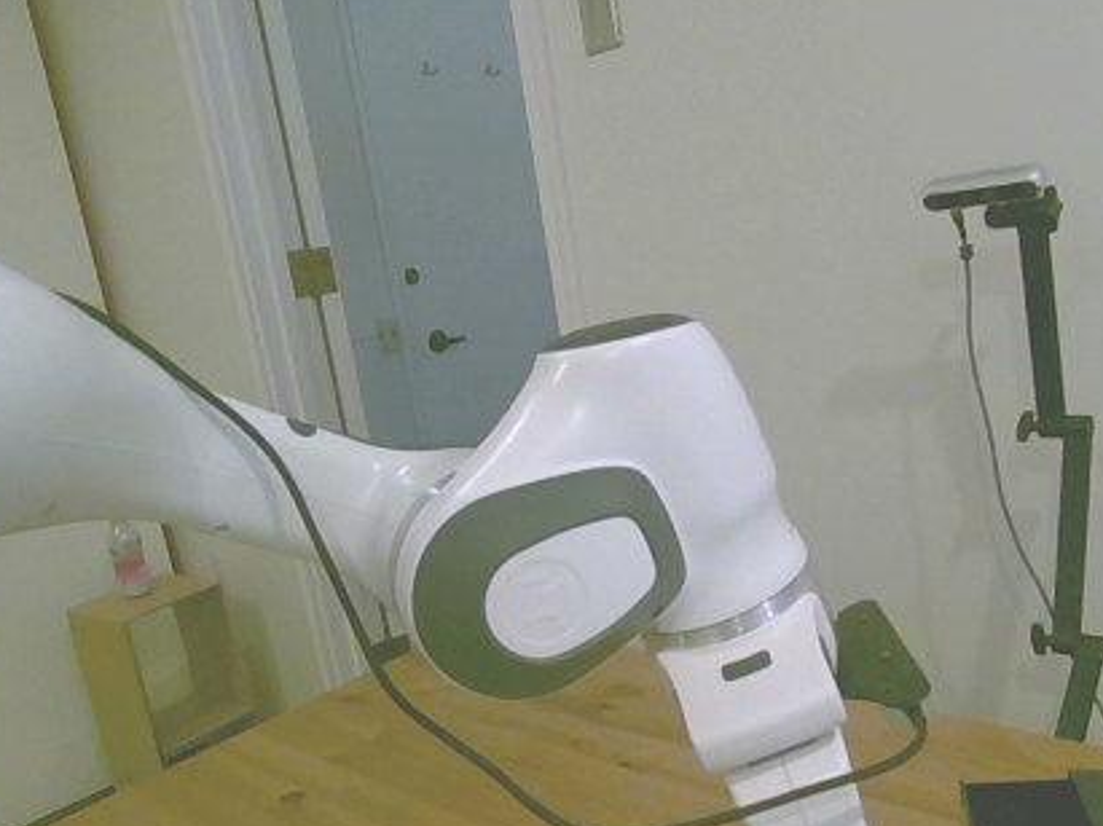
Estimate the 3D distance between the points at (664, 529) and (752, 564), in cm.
5.0
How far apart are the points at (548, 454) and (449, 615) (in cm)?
7.4
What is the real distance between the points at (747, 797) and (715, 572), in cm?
9.2
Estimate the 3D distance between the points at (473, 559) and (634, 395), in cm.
9.2
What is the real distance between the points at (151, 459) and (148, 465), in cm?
0.2
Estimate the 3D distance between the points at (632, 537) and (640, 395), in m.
0.06
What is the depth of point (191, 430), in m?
0.45
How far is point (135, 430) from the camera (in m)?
0.42
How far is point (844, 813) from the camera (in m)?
0.42
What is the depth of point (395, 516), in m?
0.47
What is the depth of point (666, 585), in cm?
42.3
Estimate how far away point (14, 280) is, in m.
0.35
